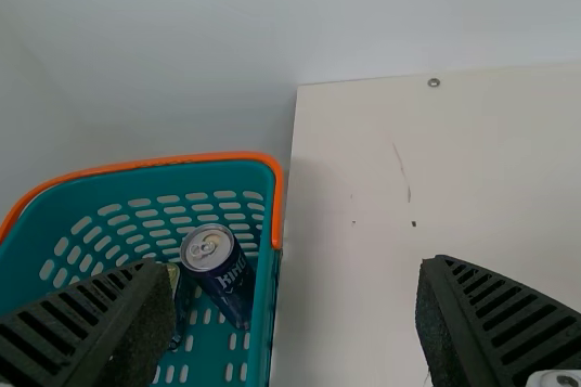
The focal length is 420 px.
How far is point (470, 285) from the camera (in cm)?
10.4
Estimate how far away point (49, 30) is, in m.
0.494
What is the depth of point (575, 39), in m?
0.478
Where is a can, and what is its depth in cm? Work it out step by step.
Pixel: (212, 258)
Edges: (206, 292), (245, 259)
Span in the image = sqrt((245 - 206)^2 + (292 - 259)^2) = 51 px
Physical span: about 5.2 cm
Distance from the camera = focal length * physical span / span in the image = 420 * 5.2 / 51 = 42.8 cm
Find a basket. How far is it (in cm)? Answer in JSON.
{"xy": [88, 221], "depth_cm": 47.7}
